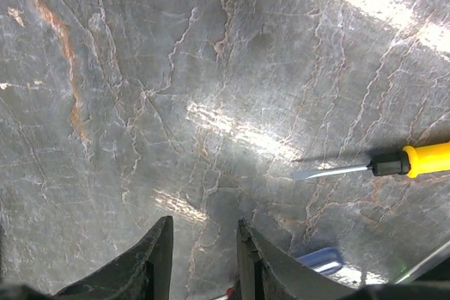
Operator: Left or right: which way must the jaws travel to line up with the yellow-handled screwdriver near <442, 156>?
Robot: Right.
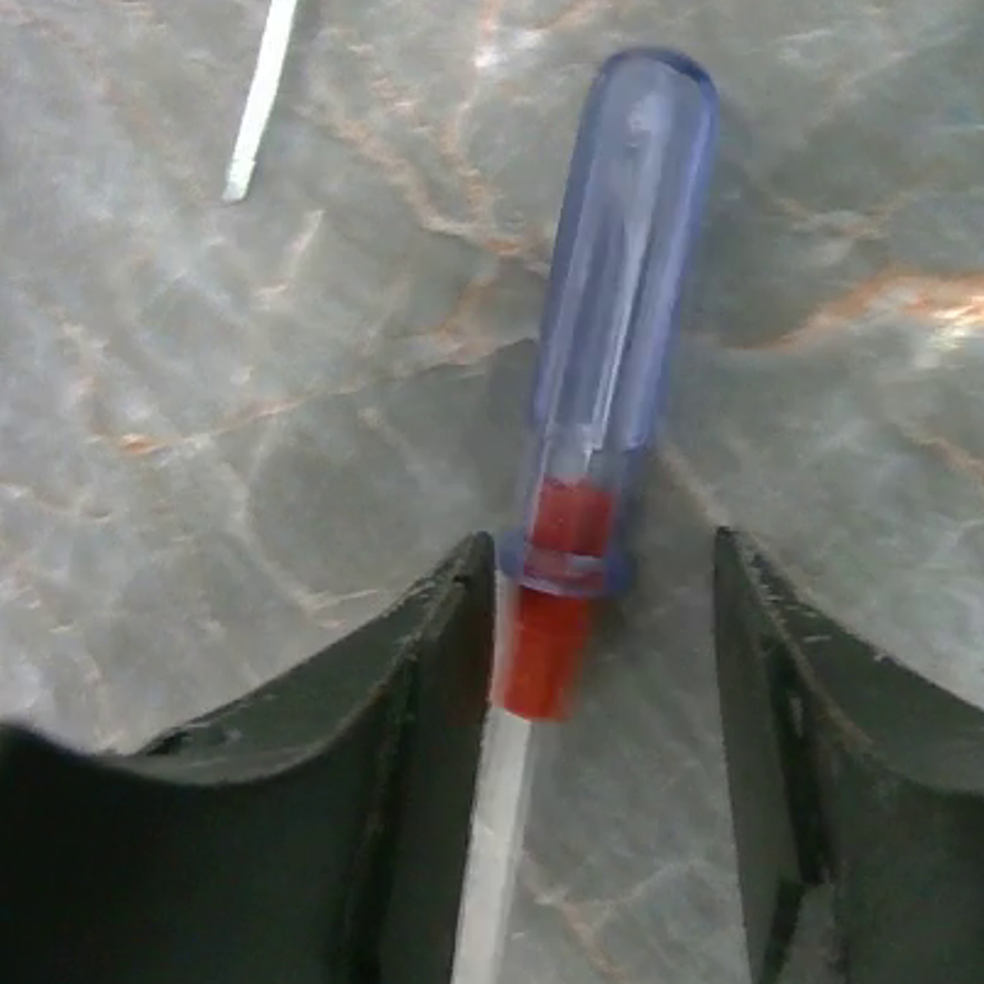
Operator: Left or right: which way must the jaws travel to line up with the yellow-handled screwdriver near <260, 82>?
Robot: Left.
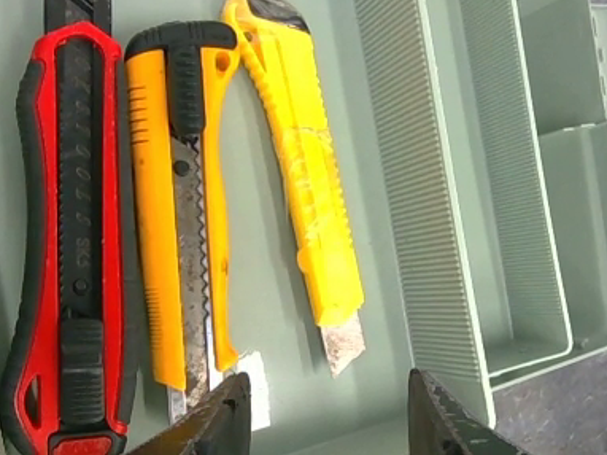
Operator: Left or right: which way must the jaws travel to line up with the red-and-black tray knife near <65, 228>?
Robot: Left.
